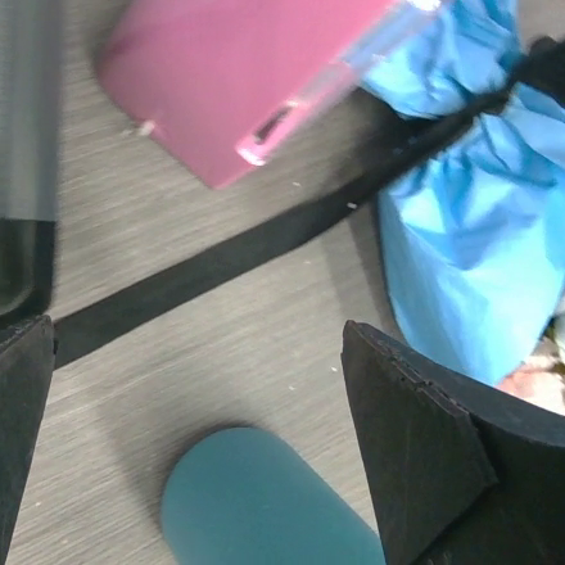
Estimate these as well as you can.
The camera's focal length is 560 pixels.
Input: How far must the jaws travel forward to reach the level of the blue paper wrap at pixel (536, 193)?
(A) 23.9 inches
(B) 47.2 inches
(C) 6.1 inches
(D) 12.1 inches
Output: C
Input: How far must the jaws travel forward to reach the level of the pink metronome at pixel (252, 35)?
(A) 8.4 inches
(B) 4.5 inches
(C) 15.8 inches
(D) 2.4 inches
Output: B
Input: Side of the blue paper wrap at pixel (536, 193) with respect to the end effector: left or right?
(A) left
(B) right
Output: B
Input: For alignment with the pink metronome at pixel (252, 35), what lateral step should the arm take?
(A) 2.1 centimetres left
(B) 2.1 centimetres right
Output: B
